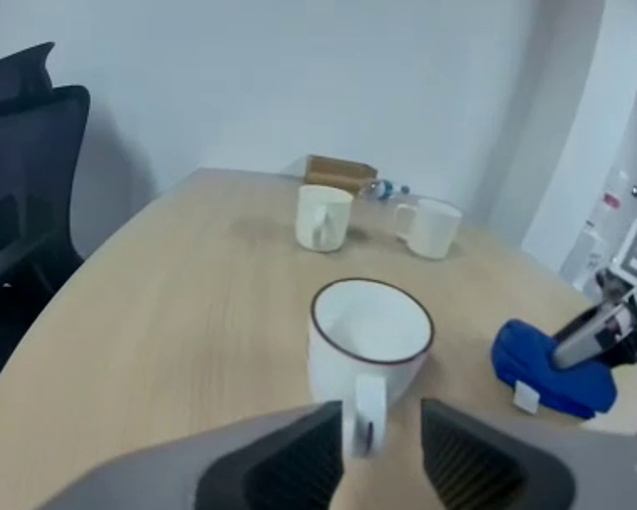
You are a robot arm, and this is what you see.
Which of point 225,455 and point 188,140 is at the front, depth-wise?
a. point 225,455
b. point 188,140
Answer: a
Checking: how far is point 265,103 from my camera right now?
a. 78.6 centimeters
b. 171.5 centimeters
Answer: a
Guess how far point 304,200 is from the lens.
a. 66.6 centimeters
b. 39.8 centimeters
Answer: b
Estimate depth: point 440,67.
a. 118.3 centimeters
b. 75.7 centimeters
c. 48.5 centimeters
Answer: b
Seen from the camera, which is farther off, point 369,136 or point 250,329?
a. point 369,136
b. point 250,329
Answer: a
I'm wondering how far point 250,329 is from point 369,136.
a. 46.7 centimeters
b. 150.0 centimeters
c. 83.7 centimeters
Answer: c
